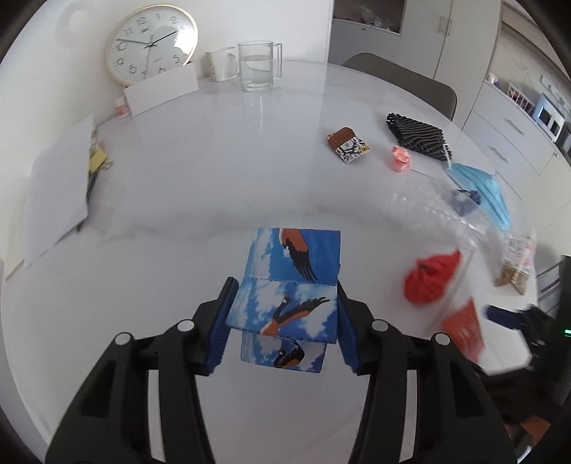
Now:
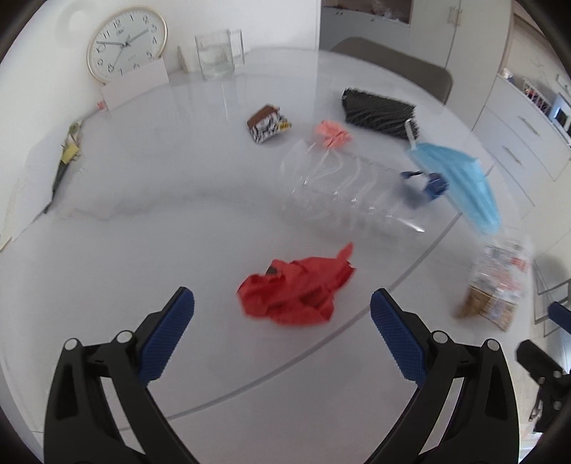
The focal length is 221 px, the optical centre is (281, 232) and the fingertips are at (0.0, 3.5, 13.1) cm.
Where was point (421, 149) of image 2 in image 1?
[455, 168]
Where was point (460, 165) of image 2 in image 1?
[484, 182]
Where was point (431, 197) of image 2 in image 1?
[472, 208]
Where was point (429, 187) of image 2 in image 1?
[470, 201]
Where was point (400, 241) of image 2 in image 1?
[459, 239]
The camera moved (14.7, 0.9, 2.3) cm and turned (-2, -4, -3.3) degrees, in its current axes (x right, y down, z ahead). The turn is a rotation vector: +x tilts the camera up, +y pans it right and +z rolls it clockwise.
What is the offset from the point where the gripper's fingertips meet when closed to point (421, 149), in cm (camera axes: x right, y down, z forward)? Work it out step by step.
In image 1: (455, 168)
Lens distortion: too large to triangulate
Depth by eye ≈ 24.3 cm
Right of the camera ≈ 19.3 cm
Down from the camera ≈ -11.5 cm
Offset = (right, down, depth) − fingertips = (19.3, -11.5, 24.3) − (0.0, 3.5, 13.1) = (19.3, -15.0, 11.2) cm
Between the fingers? no
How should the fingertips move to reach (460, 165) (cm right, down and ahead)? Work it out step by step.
In image 1: (484, 182)
Lens distortion: too large to triangulate
Depth by eye ≈ 19.8 cm
Right of the camera ≈ 22.4 cm
Down from the camera ≈ -8.5 cm
Offset = (right, down, depth) − fingertips = (22.4, -8.5, 19.8) − (0.0, 3.5, 13.1) = (22.4, -12.0, 6.7) cm
Between the fingers? no
